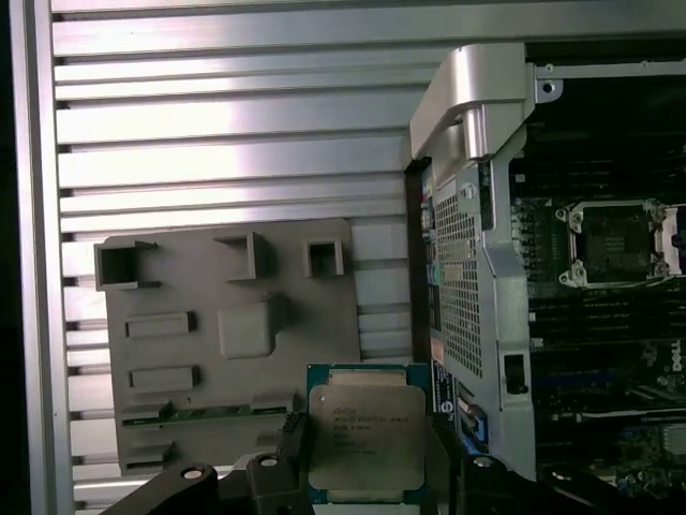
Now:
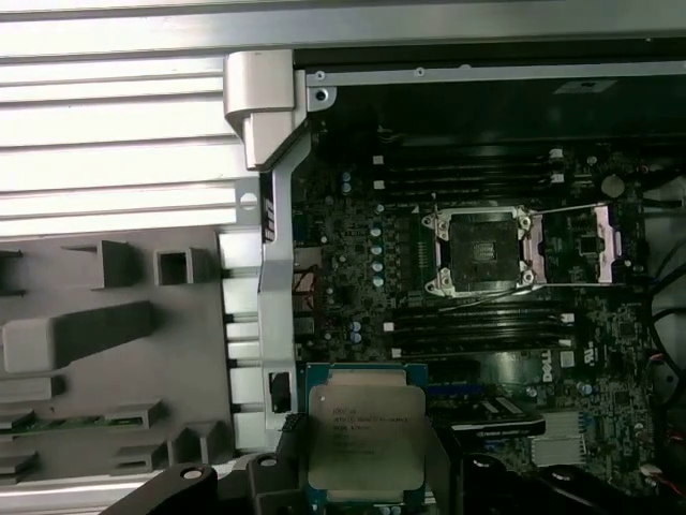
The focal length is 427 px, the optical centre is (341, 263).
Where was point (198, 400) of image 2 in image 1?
hidden
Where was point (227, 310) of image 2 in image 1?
[359, 302]
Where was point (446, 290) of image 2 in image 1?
[579, 281]
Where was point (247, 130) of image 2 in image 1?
[471, 121]
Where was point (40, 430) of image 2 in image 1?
[184, 420]
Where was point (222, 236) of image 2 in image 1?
[355, 228]
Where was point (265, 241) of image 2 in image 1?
[483, 230]
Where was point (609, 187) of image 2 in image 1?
out of view
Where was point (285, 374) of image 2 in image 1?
[519, 357]
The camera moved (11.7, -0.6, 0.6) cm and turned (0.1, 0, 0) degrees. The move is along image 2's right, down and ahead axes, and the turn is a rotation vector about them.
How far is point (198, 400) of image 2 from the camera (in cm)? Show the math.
Match in image 1: hidden, so can't triangulate
Estimated depth ~ 36.7 cm
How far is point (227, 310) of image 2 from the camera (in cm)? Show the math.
Match in image 1: (359, 302)
Lens distortion: small
With the camera's turn undone = (359, 302) rotated by (-0.1, 0, 0) degrees = (359, 303)
Parallax in x = 359 - 227 = 132 px
Pixels from centre = 359 - 341 = 18 px
Depth = (focal length * move right - pixels from centre * move ahead) / parallax = (427 * 11.7 - 18 * 0.6) / 132 = (4995.9 - 10.8) / 132 = 4985.1 / 132 = 37.8 cm
